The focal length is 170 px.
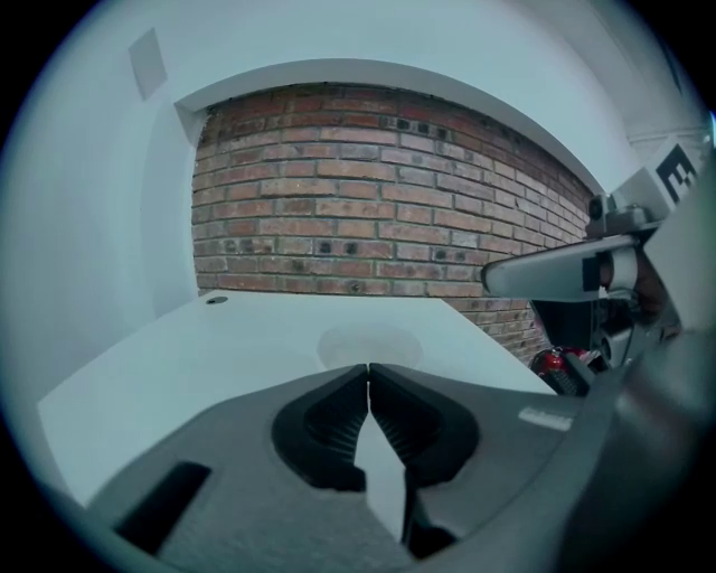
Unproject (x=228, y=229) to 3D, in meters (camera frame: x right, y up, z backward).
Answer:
(-0.414, 0.177, -0.439)

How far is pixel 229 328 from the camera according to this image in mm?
292

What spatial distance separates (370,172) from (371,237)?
0.191m

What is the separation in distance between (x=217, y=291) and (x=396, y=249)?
23.95 inches

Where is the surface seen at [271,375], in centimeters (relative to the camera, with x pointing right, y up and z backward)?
(-12.2, -12.3, -20.0)

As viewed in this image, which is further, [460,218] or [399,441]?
[460,218]

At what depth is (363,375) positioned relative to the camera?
98 millimetres

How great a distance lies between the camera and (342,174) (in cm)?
42.7

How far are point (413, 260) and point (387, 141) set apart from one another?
37.0 centimetres

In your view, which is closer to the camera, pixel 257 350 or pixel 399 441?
pixel 399 441

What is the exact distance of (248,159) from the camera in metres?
0.388

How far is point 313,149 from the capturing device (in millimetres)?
401

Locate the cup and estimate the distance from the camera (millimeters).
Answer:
(369, 344), 294 millimeters

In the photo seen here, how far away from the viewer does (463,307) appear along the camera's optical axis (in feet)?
1.838

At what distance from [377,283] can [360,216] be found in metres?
0.207

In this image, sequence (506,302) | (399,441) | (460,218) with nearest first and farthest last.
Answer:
(399,441)
(460,218)
(506,302)

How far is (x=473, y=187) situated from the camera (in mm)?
450

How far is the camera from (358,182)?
437 millimetres
